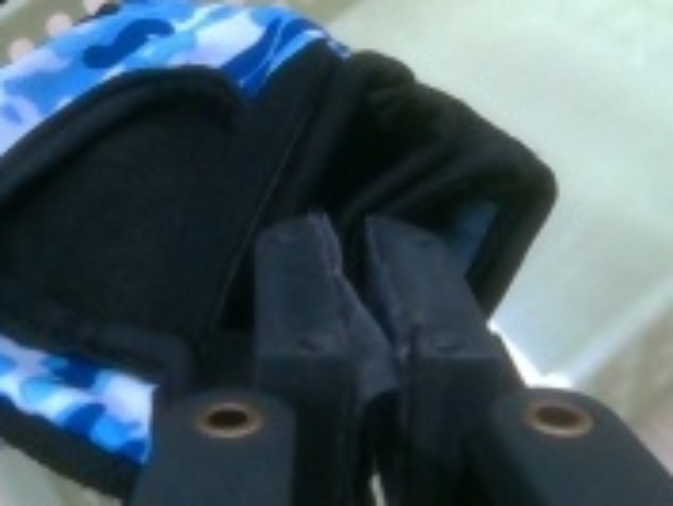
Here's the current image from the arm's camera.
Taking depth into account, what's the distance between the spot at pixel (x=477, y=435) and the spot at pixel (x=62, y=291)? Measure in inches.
2.3
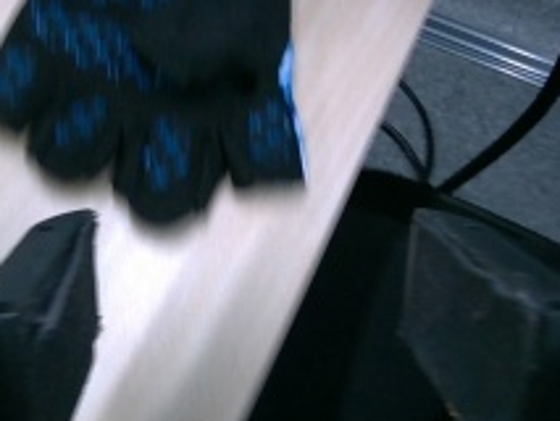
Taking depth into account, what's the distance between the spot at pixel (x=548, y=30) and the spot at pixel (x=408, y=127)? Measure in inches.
17.5
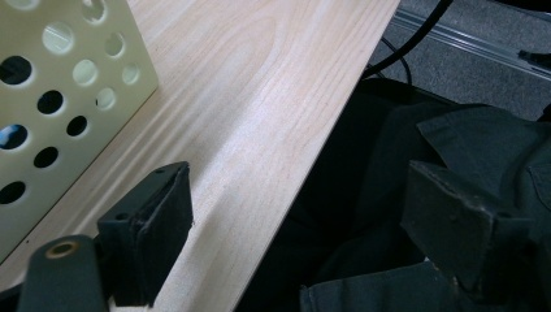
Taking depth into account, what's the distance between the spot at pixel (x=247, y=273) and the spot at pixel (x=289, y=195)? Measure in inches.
1.4
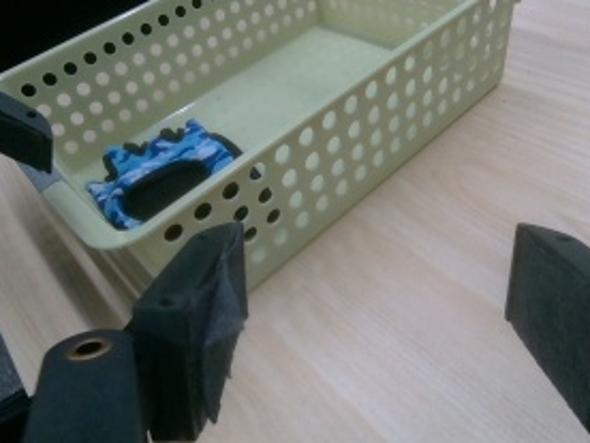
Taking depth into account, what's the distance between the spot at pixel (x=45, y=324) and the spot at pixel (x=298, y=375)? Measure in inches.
6.1
